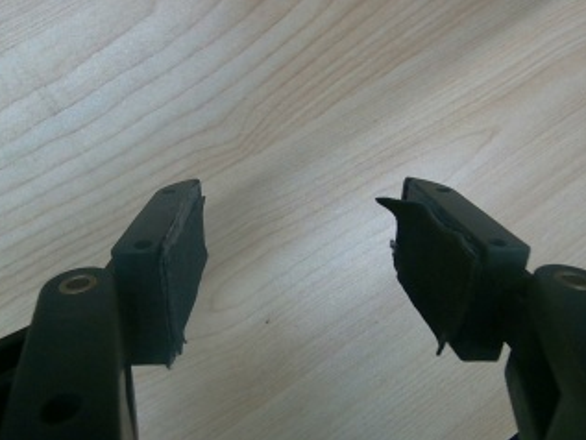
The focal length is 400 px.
3D distance between the spot at pixel (82, 304) and the spot at pixel (228, 383) (mm): 113
distance the spot at pixel (222, 71) to the spot at pixel (169, 204) (mm): 93
the spot at pixel (45, 117) depth from viewpoint (mm): 155
the spot at pixel (222, 71) camera distance (mm): 168
farther target (the spot at pixel (228, 383), the spot at pixel (82, 304)): spot at pixel (228, 383)
the spot at pixel (178, 97) → the spot at pixel (405, 233) length (mm): 111
the spot at pixel (405, 233) camera depth (mm): 109
